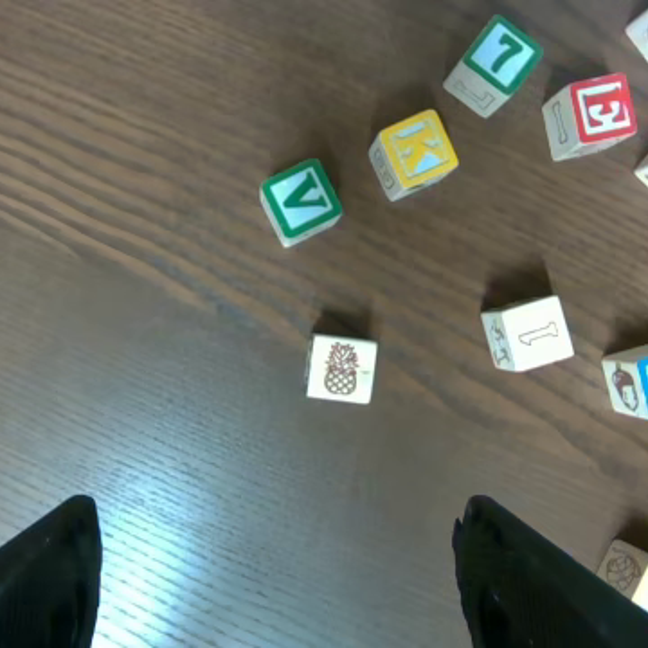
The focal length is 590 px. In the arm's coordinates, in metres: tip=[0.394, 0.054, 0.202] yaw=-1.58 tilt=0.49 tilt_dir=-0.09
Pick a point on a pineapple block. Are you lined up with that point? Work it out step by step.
Pineapple block: pixel (344, 357)
Where the gripper would land: (253, 401)
Offset right in the image ≈ 0.043 m
Offset up in the image ≈ 0.024 m
Image right, in the arm's axes = (cos(yaw), sin(yaw)) = (cos(-1.58), sin(-1.58)) = (-0.009, -1.000)
Image up, in the arm's axes = (-sin(yaw), cos(yaw)) = (1.000, -0.009)
Move = offset right * image right + offset up * image up = 0.043 * (-0.009, -1.000) + 0.024 * (1.000, -0.009) = (0.024, -0.043) m
New position = tip + move = (0.394, 0.054) + (0.024, -0.043) = (0.418, 0.011) m
Length of the move = sqrt(0.024^2 + (-0.043)^2) = 0.049 m
Lined up (within 0.02 m)? 0.049 >= 0.02, so no
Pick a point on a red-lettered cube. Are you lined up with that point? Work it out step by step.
Red-lettered cube: pixel (587, 114)
Where the gripper would land: (253, 401)
Offset right in the image ≈ 0.159 m
Offset up in the image ≈ 0.142 m
Image right, in the arm's axes = (cos(yaw), sin(yaw)) = (cos(-1.58), sin(-1.58)) = (-0.009, -1.000)
Image up, in the arm's axes = (-sin(yaw), cos(yaw)) = (1.000, -0.009)
Move = offset right * image right + offset up * image up = 0.159 * (-0.009, -1.000) + 0.142 * (1.000, -0.009) = (0.141, -0.160) m
New position = tip + move = (0.394, 0.054) + (0.141, -0.160) = (0.535, -0.106) m
Length of the move = sqrt(0.141^2 + (-0.160)^2) = 0.213 m
Lined up (within 0.02 m)? 0.213 >= 0.02, so no
